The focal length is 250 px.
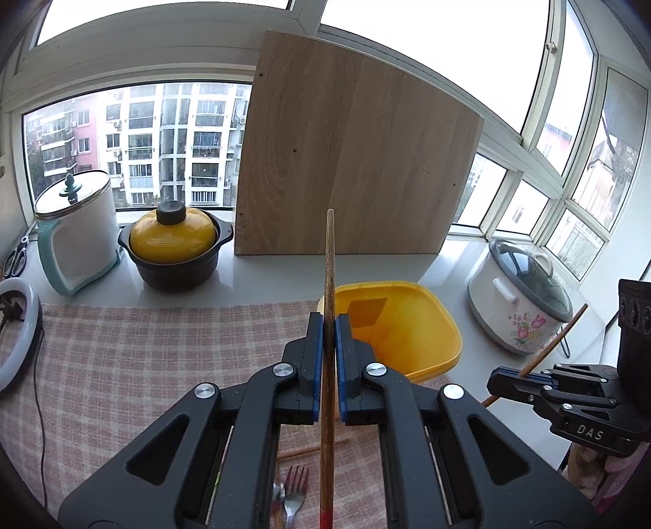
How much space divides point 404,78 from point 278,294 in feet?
1.54

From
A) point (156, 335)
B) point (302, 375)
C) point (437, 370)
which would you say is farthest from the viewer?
point (156, 335)

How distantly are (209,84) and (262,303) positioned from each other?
1.390 feet

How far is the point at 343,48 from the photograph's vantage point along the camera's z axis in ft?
1.04

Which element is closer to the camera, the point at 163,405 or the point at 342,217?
the point at 163,405

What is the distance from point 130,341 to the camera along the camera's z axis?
0.26m

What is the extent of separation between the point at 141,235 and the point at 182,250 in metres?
0.08

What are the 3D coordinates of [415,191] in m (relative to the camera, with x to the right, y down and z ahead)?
(0.201, -0.149, 0.532)

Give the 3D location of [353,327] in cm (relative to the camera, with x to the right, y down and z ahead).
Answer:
(3.4, 8.8, 30.2)

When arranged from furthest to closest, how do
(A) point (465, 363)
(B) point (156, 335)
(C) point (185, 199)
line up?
(C) point (185, 199) > (A) point (465, 363) > (B) point (156, 335)

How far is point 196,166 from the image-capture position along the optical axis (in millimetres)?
464

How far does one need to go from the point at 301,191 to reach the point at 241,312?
0.23 metres

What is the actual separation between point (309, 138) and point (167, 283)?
331mm

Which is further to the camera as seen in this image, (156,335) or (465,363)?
(465,363)

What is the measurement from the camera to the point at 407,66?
1.386 feet

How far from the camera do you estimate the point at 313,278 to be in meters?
0.47

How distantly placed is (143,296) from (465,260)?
82.8 centimetres

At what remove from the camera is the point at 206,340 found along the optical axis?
0.991 ft

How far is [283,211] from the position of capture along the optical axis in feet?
1.48

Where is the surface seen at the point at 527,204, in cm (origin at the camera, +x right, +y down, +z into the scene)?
(109.2, -28.2, 101.4)

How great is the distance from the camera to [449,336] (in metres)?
0.24

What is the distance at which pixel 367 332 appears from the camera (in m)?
0.32
